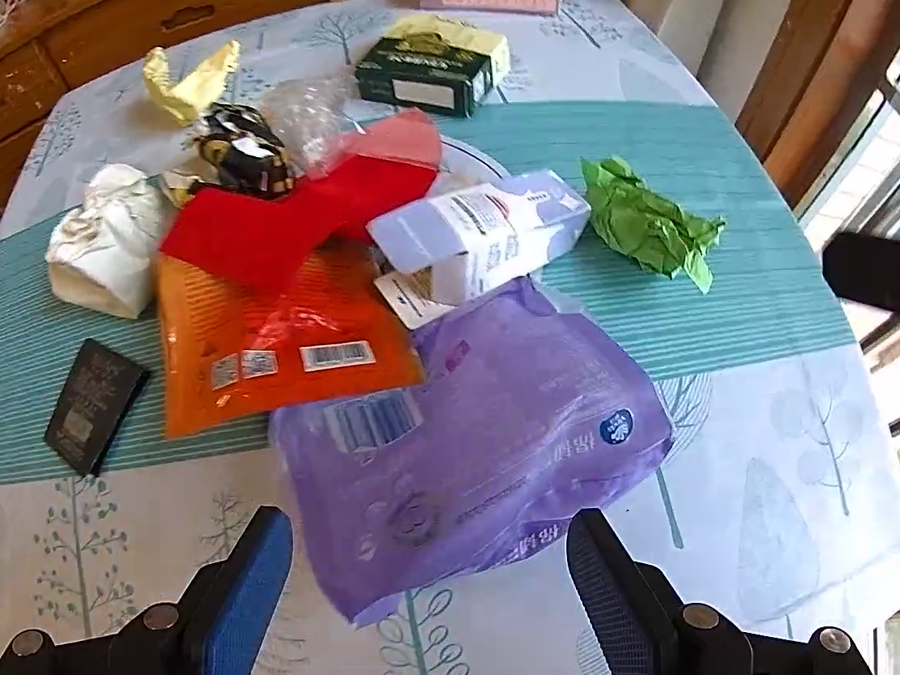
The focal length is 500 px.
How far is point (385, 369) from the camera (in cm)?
20.8
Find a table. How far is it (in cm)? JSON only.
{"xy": [812, 422], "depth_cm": 22.9}
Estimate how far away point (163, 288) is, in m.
0.210
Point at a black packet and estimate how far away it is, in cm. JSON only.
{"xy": [95, 418], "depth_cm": 24.4}
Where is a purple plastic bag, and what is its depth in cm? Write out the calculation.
Position in the image: (472, 437)
Edges: (304, 543), (626, 353)
Span in pixels = √((626 - 304)² + (543 - 353)²) = 374 px
True span ≈ 13.3 cm
Depth = focal length · true span / span in pixels = 500 · 13.3 / 374 = 17.8 cm
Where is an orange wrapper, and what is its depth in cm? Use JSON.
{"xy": [286, 348], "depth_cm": 20.5}
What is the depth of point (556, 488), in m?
0.167
